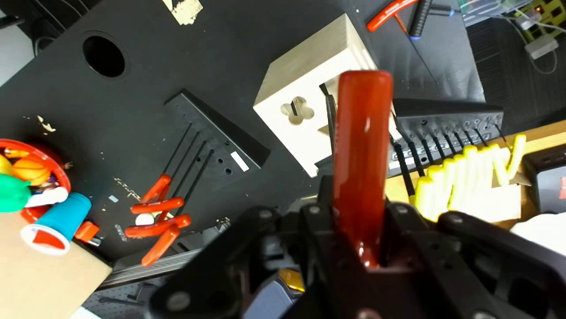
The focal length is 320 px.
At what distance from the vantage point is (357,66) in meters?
0.37

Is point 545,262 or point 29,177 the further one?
point 29,177

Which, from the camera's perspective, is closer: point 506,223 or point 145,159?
point 506,223

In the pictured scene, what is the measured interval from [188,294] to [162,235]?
0.36 m

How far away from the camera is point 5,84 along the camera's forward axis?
24.11 inches

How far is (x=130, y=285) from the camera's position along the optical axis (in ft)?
2.95

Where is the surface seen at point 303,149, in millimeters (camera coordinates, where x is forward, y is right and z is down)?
(455, 25, -14)

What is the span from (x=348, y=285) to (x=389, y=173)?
51.4cm

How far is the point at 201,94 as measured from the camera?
22.49 inches

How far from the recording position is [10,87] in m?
0.62

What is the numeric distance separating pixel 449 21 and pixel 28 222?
985 millimetres

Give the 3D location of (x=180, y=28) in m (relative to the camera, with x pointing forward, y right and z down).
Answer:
(0.502, -0.163, -0.204)

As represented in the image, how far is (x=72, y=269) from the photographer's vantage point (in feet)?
2.88

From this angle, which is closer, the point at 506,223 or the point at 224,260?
the point at 224,260

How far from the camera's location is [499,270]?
0.349ft

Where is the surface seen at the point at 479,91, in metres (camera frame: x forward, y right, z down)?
(0.509, 0.304, -0.108)

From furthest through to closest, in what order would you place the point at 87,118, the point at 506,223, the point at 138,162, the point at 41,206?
the point at 41,206 > the point at 138,162 > the point at 87,118 > the point at 506,223

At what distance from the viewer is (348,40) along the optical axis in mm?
381

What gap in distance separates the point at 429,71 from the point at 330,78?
20.8cm

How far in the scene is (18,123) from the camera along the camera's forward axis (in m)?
0.67

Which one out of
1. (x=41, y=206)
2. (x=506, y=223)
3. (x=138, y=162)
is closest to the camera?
(x=506, y=223)

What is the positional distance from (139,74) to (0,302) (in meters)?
0.68

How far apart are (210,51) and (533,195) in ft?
1.90
